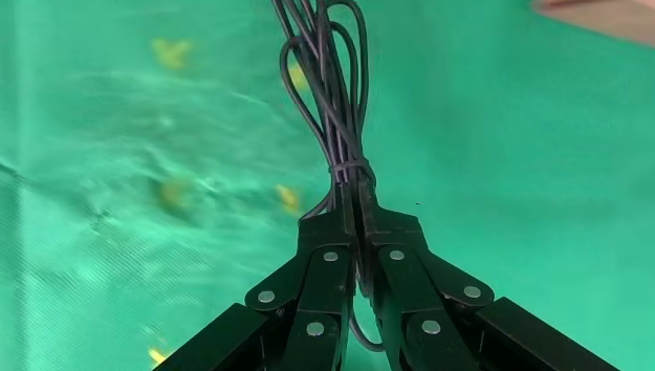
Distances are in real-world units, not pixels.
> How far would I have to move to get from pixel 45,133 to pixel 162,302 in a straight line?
Roughly 8.9 cm.
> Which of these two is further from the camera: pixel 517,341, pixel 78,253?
It would be pixel 78,253.
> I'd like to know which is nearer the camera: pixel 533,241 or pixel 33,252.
Pixel 33,252 is closer to the camera.
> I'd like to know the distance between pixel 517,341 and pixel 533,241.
21.1 cm
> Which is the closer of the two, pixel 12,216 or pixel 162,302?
Pixel 12,216 is nearer.
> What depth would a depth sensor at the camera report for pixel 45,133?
Around 18.1 cm.
